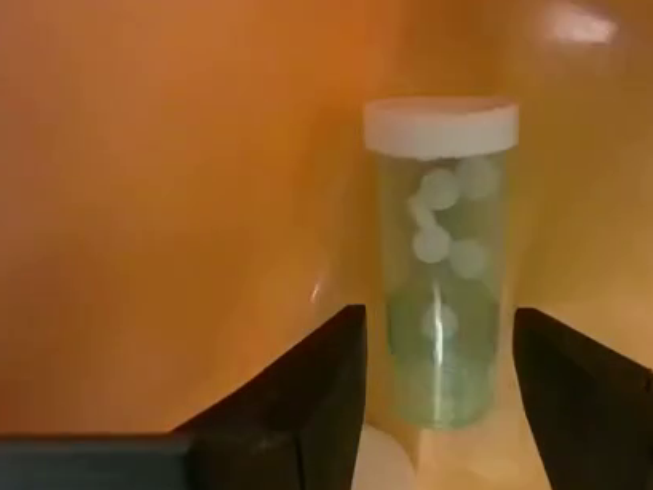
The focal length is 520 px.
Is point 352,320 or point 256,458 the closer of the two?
point 256,458

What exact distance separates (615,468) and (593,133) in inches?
2.61

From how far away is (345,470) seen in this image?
84 mm

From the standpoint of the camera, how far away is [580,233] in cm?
10.8

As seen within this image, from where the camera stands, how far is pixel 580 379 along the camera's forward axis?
72 millimetres

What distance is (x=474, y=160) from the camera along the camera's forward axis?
89 mm

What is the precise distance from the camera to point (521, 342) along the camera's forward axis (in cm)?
9.6

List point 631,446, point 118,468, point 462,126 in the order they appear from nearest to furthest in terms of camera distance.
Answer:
point 118,468 < point 631,446 < point 462,126

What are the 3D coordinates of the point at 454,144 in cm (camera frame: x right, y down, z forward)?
(2.1, -1.7, 8.4)

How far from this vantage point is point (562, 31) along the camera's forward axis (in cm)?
9.4

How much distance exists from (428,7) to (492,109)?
2.5cm

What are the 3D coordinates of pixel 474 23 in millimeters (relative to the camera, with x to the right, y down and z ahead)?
(28, -42, 95)

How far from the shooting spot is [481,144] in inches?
3.34

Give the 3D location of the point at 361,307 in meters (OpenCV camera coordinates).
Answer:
(0.007, 0.013, 0.106)

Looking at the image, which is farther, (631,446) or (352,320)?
(352,320)

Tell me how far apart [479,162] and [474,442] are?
0.246ft

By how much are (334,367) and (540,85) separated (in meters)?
0.068

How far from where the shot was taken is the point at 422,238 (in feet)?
0.309

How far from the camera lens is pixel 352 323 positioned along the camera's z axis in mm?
96

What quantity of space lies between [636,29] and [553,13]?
17 mm

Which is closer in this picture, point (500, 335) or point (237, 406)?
point (237, 406)

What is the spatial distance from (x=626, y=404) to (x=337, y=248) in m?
0.068

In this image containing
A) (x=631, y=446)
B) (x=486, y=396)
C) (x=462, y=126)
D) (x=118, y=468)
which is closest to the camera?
(x=118, y=468)
